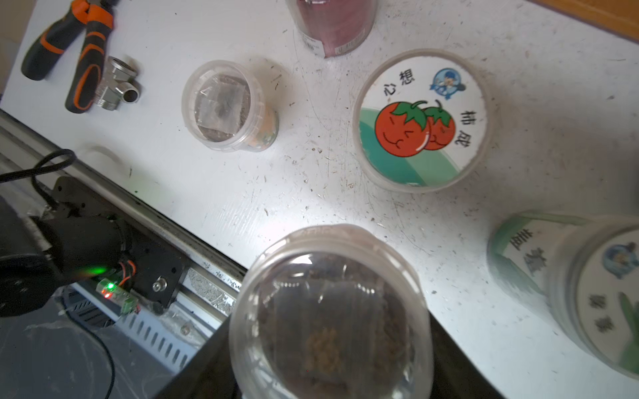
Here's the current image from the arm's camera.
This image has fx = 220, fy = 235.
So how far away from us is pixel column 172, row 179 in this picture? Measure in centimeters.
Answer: The camera is 26 centimeters from pixel column 172, row 179.
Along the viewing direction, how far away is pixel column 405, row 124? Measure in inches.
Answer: That's 6 inches.
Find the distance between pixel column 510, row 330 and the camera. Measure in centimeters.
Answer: 21 centimeters from the camera.
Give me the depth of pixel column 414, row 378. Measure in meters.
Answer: Around 0.06 meters.
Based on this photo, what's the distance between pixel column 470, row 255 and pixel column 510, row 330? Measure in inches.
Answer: About 3 inches.
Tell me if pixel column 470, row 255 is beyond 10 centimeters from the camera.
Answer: yes
